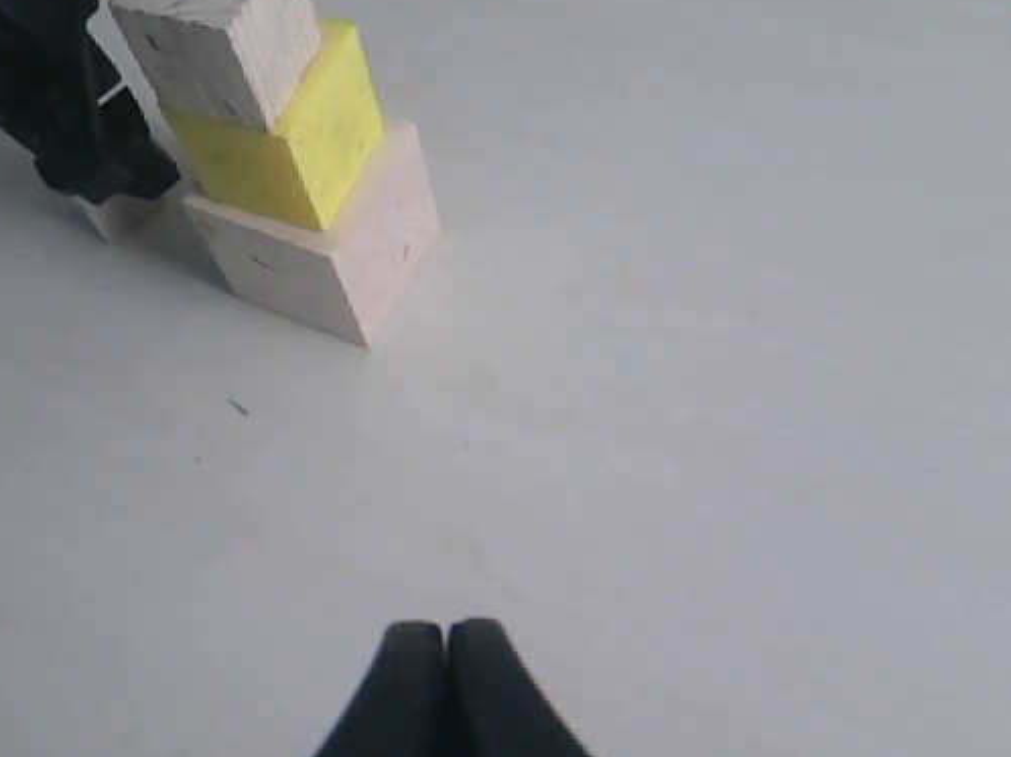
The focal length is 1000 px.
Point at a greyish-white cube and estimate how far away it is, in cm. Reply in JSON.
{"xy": [222, 41], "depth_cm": 34.3}
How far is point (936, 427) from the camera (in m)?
0.429
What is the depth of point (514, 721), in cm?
9.1
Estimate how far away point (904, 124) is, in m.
0.501
